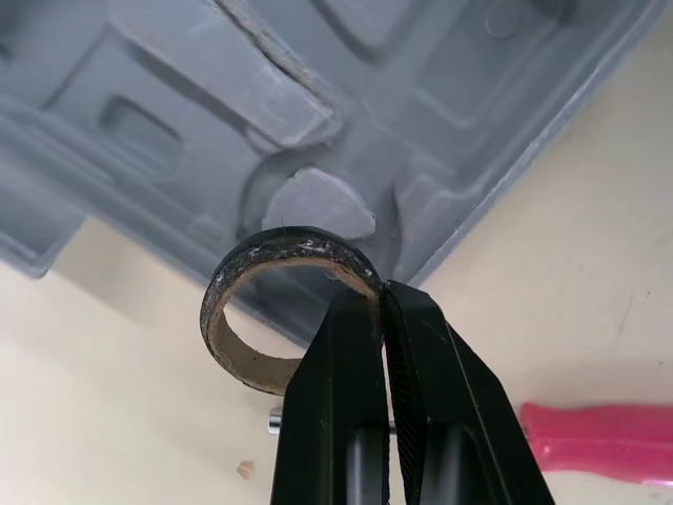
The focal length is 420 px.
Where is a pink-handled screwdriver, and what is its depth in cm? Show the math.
Location: (599, 443)
Opposite edges: (595, 473), (596, 405)
Size in pixels = sqrt((596 - 595)^2 + (473 - 405)^2) = 68 px
Physical size: about 2.1 cm
Distance from the camera = focal length * physical size / size in pixels = 420 * 2.1 / 68 = 13.0 cm
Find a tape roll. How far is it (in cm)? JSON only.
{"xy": [233, 356], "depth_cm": 9.8}
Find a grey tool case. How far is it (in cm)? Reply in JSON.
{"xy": [443, 127], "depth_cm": 10.6}
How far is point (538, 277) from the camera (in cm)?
12.5
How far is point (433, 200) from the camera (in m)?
0.111
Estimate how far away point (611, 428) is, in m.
0.138
